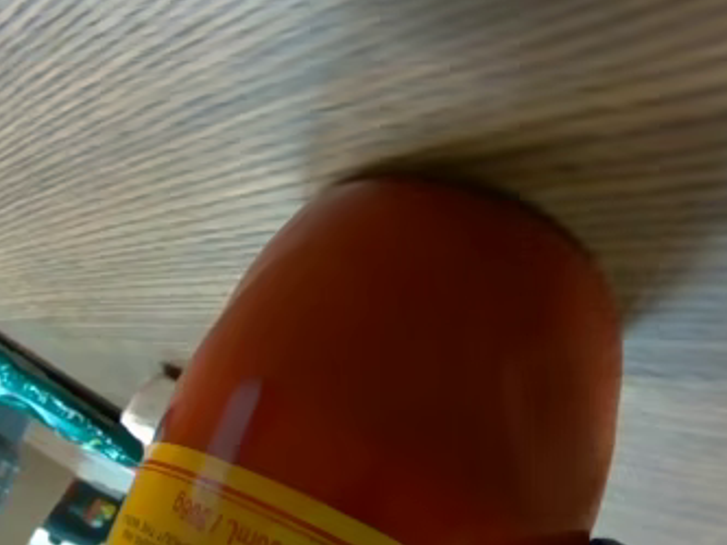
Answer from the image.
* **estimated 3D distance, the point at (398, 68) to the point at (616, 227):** 1.4 inches.
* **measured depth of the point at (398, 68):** 3.5 inches.
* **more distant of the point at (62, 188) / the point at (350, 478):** The point at (62, 188).
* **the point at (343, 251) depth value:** 3.7 inches.
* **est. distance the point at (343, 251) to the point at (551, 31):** 1.4 inches.
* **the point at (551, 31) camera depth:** 3.1 inches.
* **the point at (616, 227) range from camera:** 3.9 inches.
